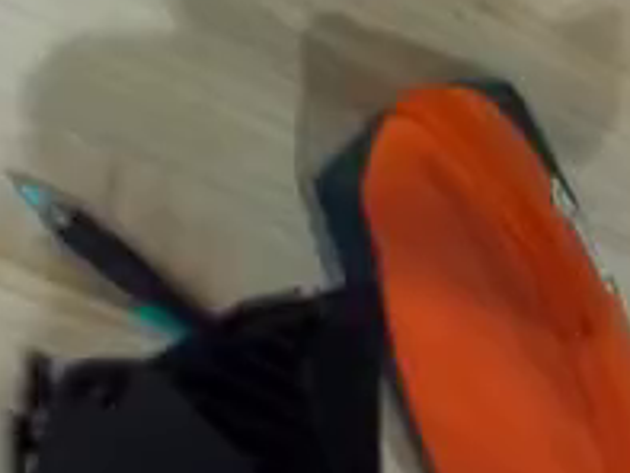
[request] 0.7 m: is point column 4, row 212 farther than that from the camera? Answer yes or no.
[reply] no
[request] 0.2 m: is point column 116, row 333 farther than that from the camera? Answer yes or no.
[reply] yes
[request] 0.9 m: is point column 14, row 372 farther than that from the camera? Answer yes or no.
[reply] no
[request] 0.2 m: is point column 222, row 231 farther than that from the camera? Answer yes or no.
[reply] yes
